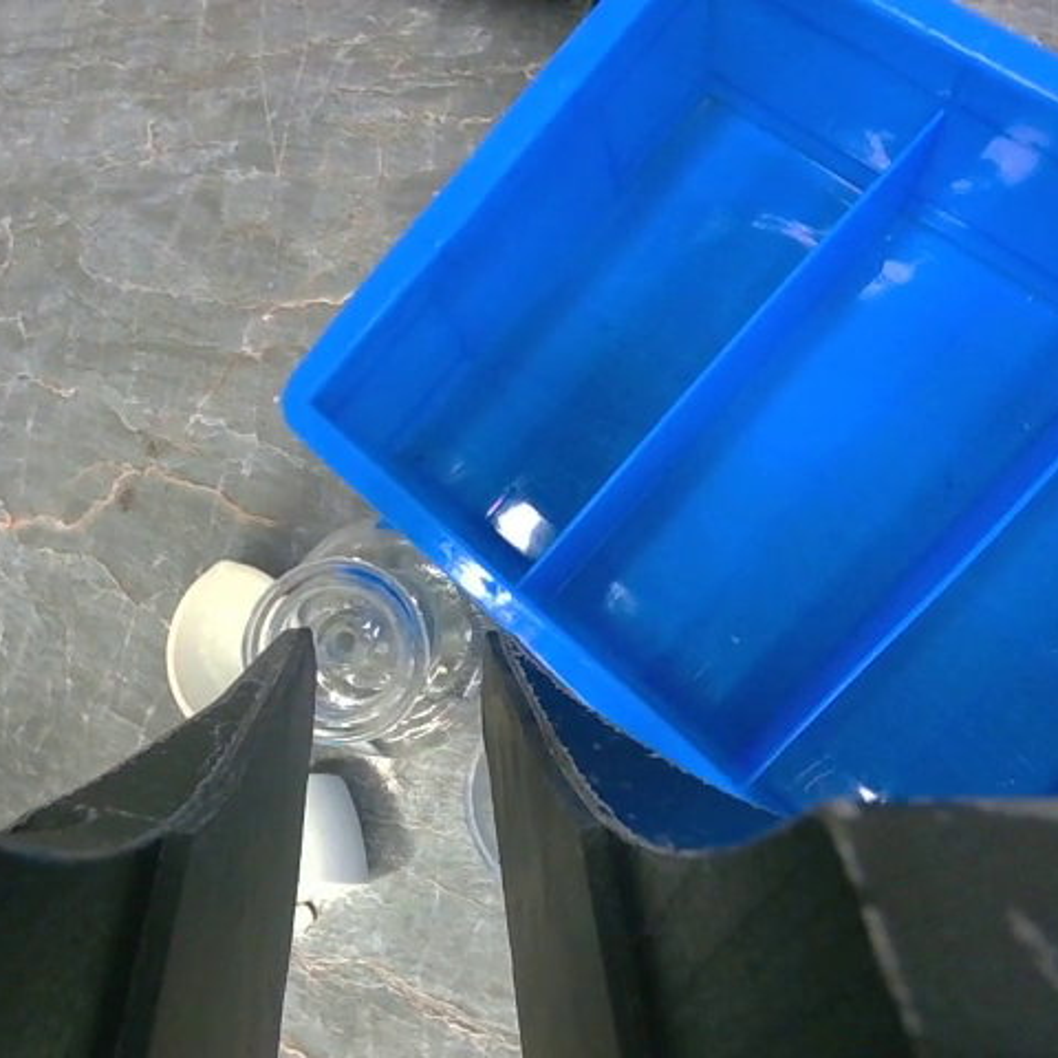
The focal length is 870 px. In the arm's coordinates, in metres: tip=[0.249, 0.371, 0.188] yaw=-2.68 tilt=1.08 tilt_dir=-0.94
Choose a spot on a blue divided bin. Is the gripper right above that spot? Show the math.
Blue divided bin: at (730, 375)
Where the gripper would land: (550, 672)
Offset right in the picture ≈ 0.066 m
Offset up in the picture ≈ 0.091 m
Picture right, in the arm's axes = (cos(yaw), sin(yaw)) = (cos(-2.68), sin(-2.68)) = (-0.895, -0.445)
Picture up, in the arm's axes = (-sin(yaw), cos(yaw)) = (0.445, -0.895)
Move = offset right * picture right + offset up * picture up = 0.066 * (-0.895, -0.445) + 0.091 * (0.445, -0.895) = (-0.019, -0.111) m
Target = tip + move = (0.249, 0.371) + (-0.019, -0.111) = (0.230, 0.260) m
Length of the move = sqrt((-0.019)^2 + (-0.111)^2) = 0.113 m
Lined up (within 0.02 m)? 0.113 >= 0.02, so no
